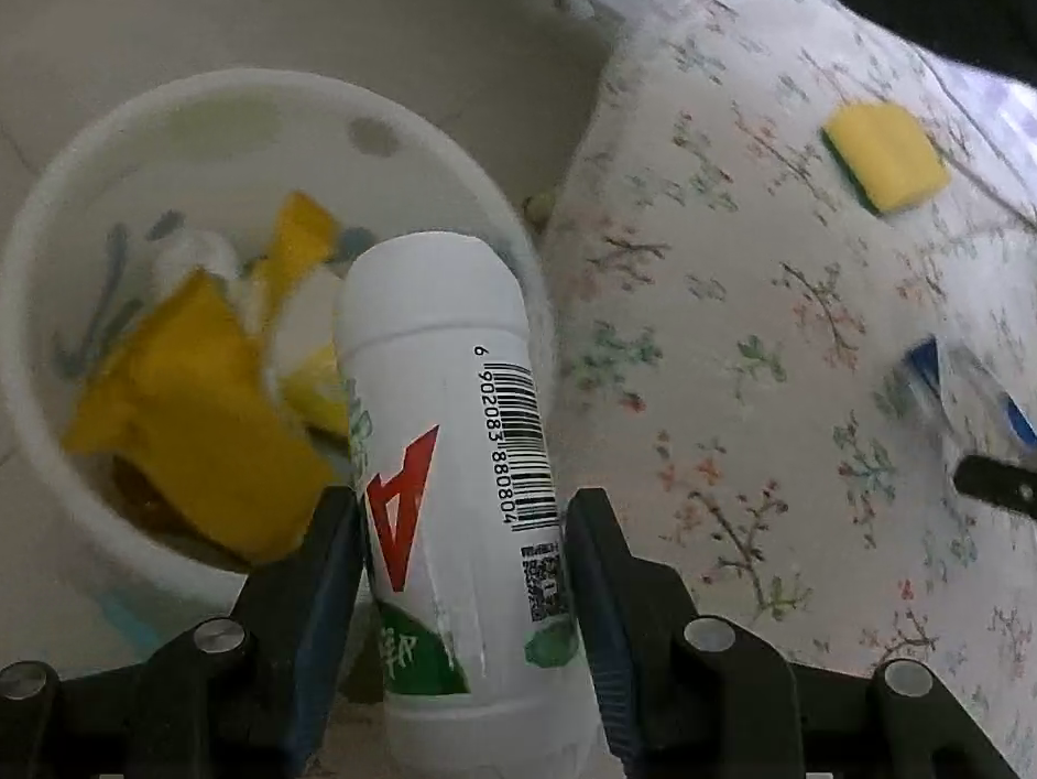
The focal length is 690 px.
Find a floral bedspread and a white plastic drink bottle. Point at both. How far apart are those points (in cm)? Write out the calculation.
Floral bedspread: pixel (765, 298), depth ≈ 26.8 cm
White plastic drink bottle: pixel (457, 474), depth ≈ 9.8 cm
Offset across the image ≈ 13.0 cm
Depth offset = 26.8 - 9.8 = 17.0 cm
Total distance = √(offset across the image² + depth offset²) = √(13.0² + 17.0²) = 21.4 cm
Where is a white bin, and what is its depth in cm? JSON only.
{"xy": [270, 110], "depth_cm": 24.1}
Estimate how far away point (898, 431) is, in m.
0.265
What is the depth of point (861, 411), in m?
0.260
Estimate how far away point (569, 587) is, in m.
0.098
